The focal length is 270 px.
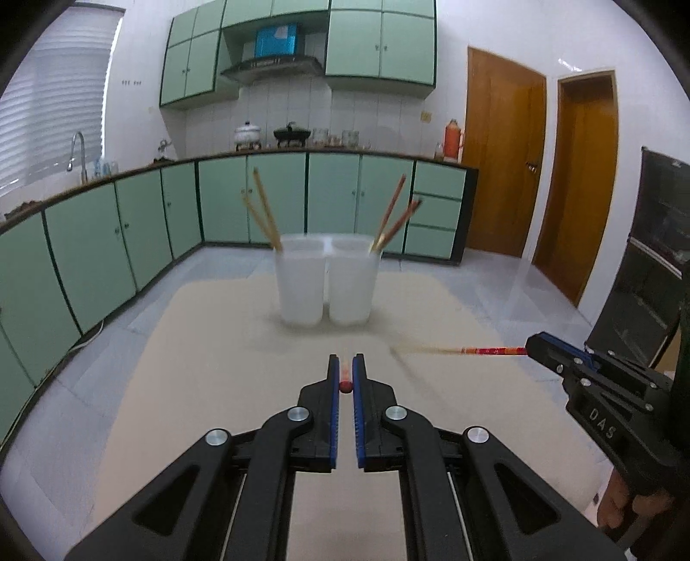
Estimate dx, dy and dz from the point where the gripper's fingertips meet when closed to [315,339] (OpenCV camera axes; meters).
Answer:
(-0.042, 0.031, 0.248)

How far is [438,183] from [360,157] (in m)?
0.555

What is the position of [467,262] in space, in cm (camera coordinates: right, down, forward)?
(103.1, -26.5, 204.6)

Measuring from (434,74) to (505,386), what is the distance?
77.57 inches

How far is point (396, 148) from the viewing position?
6.511 feet

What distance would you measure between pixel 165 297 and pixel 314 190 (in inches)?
47.82

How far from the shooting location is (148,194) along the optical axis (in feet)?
4.067

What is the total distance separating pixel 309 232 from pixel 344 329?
161.5cm

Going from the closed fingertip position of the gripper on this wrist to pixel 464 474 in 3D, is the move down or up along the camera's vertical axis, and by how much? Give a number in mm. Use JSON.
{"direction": "down", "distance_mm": 19}

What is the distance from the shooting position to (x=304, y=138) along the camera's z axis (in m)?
1.794

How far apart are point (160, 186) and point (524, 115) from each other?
3.043m

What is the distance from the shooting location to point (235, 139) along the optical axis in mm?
1754

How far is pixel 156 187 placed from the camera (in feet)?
4.274

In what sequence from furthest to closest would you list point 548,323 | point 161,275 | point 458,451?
1. point 161,275
2. point 548,323
3. point 458,451

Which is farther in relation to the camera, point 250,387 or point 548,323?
point 548,323

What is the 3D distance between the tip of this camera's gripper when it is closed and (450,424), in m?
0.209

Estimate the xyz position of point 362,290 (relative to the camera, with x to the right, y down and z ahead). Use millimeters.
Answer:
(27, -5, 386)

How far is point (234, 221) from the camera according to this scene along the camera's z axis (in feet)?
6.297

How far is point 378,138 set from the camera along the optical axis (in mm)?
1955

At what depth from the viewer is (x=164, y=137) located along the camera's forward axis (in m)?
1.692

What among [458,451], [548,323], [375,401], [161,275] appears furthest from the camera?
[161,275]

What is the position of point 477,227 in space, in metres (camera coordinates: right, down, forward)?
(1.265, -0.634, 2.244)

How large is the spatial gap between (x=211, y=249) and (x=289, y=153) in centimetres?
101.6

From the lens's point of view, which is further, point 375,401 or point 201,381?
point 201,381

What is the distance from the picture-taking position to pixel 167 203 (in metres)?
1.462

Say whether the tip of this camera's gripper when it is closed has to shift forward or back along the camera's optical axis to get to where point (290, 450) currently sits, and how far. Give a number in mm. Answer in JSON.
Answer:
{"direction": "back", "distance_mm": 63}

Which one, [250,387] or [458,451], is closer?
[458,451]
